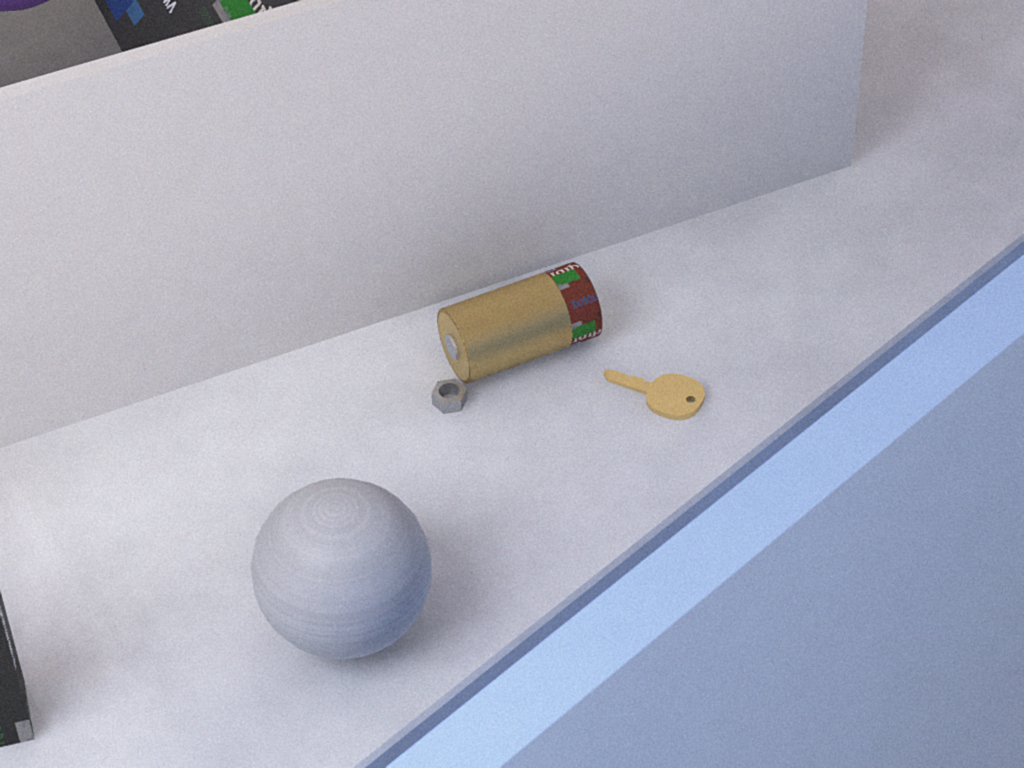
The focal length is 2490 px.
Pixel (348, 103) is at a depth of 0.971 meters.
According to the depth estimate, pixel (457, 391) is 1.024 meters from the camera.
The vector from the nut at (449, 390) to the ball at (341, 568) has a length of 0.157 meters.
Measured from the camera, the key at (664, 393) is 1.021 meters away.
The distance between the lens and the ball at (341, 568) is 0.886 meters.
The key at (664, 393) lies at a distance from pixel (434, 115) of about 0.148 meters.
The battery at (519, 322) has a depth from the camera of 1.015 meters.
